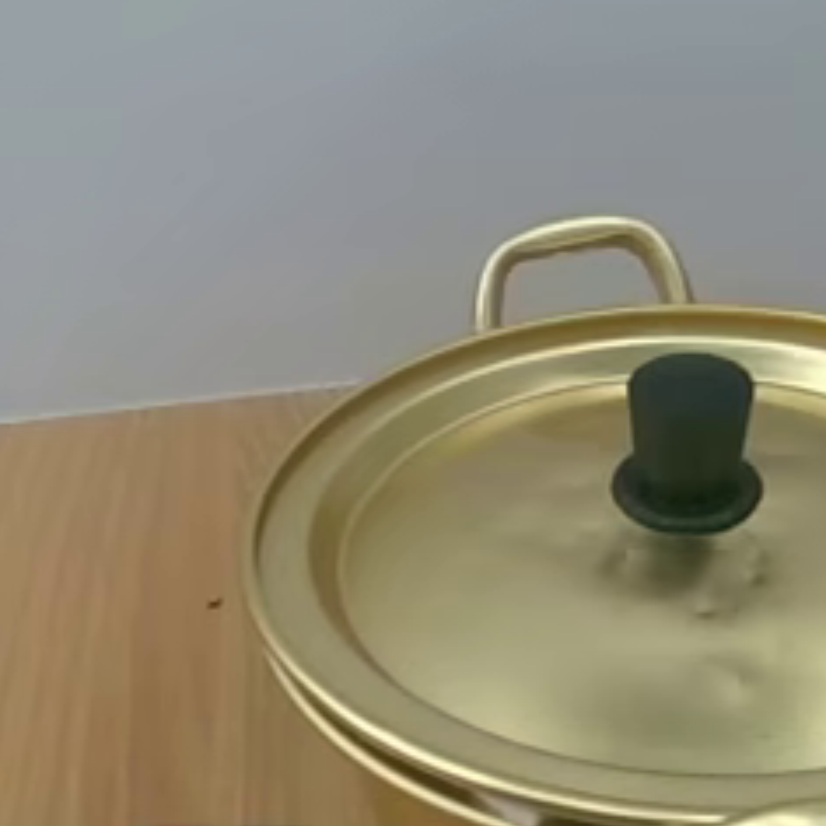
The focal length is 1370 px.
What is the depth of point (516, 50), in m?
0.412
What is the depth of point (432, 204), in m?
0.439
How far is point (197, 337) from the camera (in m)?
0.463
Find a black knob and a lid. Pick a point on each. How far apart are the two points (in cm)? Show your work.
Black knob: at (684, 481), depth: about 25.0 cm
Lid: at (670, 565), depth: about 24.6 cm
Difference in the image plane: about 1.6 cm
Depth difference = 25.0 - 24.6 = 0.4 cm
Total distance = sqrt(difference in the image plane^2 + depth difference^2) = sqrt(1.6^2 + 0.4^2) = 1.6 cm
